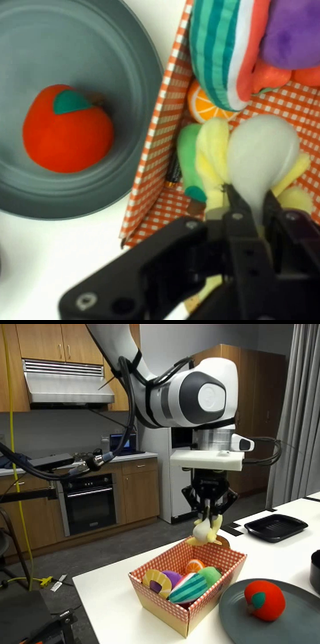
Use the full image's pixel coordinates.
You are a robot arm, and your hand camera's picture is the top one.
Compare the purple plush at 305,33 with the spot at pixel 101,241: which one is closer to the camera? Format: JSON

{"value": "purple plush at 305,33"}

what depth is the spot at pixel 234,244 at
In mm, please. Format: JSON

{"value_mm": 100}

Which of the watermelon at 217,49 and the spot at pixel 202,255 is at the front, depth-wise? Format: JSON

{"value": "spot at pixel 202,255"}

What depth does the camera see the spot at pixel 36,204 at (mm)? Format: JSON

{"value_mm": 370}

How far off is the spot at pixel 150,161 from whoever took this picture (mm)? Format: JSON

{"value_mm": 281}

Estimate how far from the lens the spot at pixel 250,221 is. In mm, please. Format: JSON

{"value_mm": 122}

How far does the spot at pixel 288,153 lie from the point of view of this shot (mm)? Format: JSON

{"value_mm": 173}

